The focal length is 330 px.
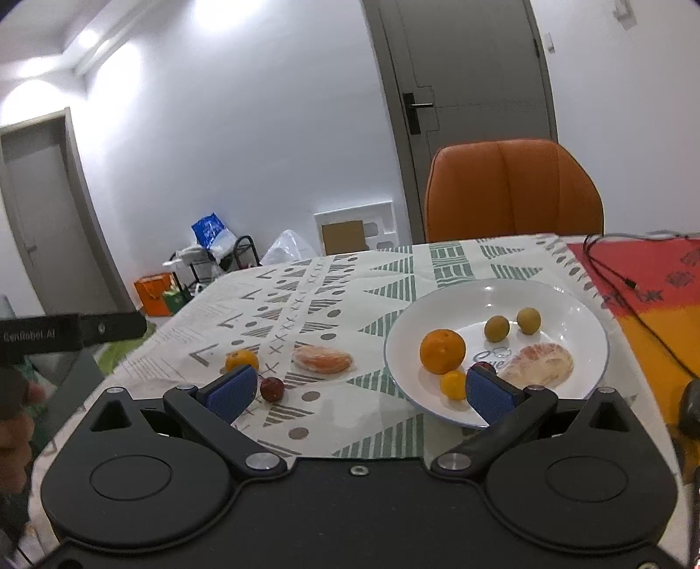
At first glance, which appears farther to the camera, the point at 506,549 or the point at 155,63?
the point at 155,63

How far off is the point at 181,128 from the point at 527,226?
211.4 centimetres

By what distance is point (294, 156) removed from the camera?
174.6 centimetres

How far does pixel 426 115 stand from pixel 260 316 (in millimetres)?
1484

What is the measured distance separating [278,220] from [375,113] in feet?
2.864

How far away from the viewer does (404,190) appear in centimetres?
172.0

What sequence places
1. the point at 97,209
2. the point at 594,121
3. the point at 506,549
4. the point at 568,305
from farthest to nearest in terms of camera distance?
1. the point at 97,209
2. the point at 594,121
3. the point at 568,305
4. the point at 506,549

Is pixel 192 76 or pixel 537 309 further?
pixel 192 76

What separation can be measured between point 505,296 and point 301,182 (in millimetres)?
1684

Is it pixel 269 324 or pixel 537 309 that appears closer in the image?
pixel 537 309

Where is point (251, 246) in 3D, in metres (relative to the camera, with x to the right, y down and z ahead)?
(-0.696, -0.280, 2.019)

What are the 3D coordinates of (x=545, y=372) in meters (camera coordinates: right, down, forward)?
(0.160, 0.071, 0.242)

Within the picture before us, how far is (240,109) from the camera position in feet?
5.412

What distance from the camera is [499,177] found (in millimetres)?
748

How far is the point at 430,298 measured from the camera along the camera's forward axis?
354mm

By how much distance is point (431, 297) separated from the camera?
355mm

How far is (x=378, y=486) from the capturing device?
0.050 meters

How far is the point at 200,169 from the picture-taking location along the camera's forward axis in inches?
73.99

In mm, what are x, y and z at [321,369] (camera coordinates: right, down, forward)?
(-39, 82, 331)

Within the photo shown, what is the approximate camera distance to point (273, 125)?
65.87 inches

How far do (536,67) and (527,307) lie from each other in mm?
1678

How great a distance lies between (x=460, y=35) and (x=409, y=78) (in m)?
0.385

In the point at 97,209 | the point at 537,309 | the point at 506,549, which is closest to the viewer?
the point at 506,549
